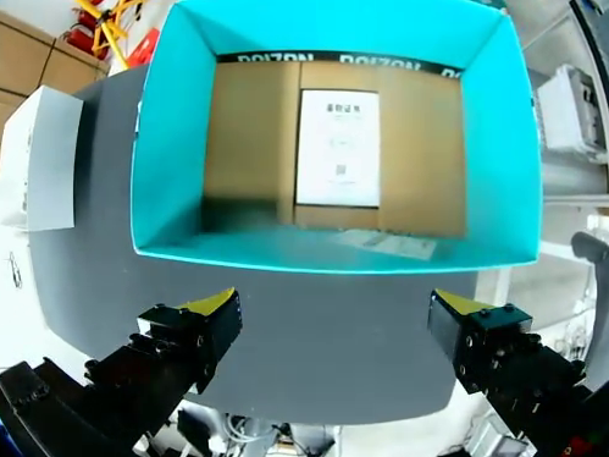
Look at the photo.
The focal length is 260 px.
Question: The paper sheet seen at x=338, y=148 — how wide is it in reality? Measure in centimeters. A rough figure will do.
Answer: roughly 11 centimeters

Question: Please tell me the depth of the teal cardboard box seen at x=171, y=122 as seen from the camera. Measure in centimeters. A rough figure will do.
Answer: 25 centimeters from the camera.

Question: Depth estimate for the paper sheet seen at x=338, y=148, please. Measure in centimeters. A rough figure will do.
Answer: Around 35 centimeters.

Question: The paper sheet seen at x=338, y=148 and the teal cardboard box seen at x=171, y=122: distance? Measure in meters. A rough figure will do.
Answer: Estimated: 0.22 meters.

